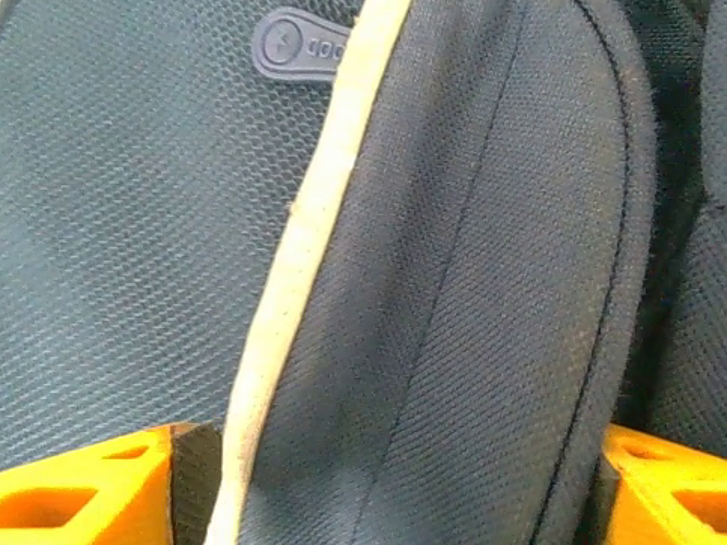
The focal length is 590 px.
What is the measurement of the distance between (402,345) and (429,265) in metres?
0.014

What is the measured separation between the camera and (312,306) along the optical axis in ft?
0.308

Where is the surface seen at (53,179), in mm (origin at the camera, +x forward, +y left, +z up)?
(118, 62, 19)

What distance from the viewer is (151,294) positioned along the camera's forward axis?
4.28 inches

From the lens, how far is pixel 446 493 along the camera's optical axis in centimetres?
9.0

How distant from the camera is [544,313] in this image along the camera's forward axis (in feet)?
0.274

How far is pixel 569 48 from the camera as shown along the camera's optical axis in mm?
85

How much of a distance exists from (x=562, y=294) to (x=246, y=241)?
0.053 metres

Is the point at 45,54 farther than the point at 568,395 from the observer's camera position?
Yes

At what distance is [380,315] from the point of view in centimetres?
9.5

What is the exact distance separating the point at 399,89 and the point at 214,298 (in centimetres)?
4.8

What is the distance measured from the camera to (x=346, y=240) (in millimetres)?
93

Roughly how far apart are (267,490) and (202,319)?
31 mm

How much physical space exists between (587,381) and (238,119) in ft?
0.231

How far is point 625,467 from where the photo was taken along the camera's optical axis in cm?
7.4

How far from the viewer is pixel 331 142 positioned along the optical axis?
93 mm

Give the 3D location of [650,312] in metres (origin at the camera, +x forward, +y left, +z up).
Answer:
(0.089, -0.044, -0.006)

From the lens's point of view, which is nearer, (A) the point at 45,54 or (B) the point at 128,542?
(B) the point at 128,542

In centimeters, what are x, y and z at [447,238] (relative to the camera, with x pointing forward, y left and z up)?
(9.4, -1.4, 0.6)

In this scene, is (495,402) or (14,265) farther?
(14,265)

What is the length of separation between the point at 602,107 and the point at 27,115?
0.365 feet
